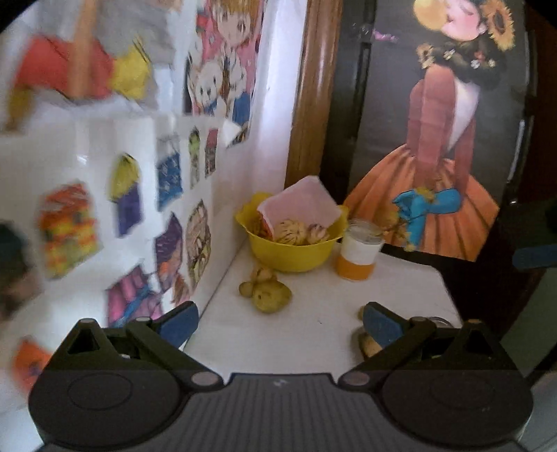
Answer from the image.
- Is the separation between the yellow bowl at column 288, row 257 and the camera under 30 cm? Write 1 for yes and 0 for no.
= 0
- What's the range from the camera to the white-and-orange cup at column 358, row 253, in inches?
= 18.6
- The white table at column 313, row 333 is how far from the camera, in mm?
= 381
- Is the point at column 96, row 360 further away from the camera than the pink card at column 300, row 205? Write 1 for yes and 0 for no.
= 0
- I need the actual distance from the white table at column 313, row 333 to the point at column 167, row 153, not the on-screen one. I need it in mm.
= 322
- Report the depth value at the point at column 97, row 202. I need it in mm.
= 127
